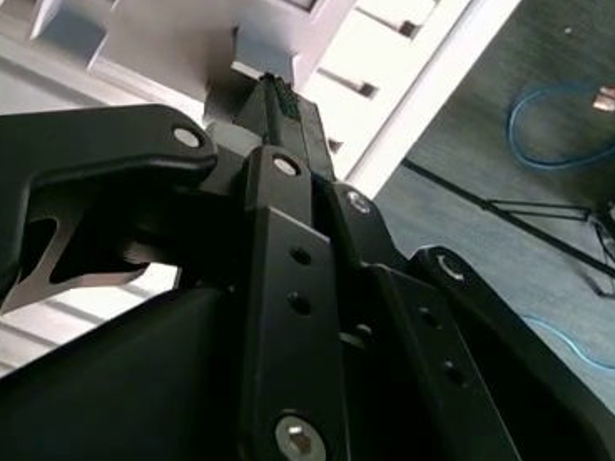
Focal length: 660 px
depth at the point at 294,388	7.5 centimetres
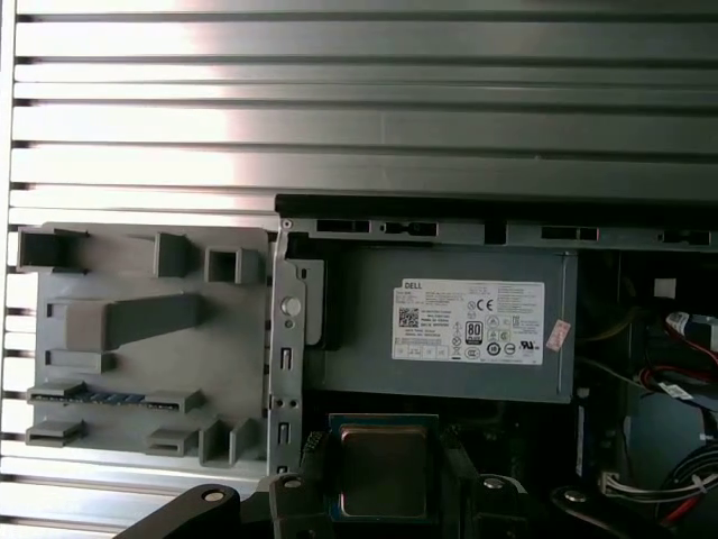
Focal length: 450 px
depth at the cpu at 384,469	15.2 centimetres
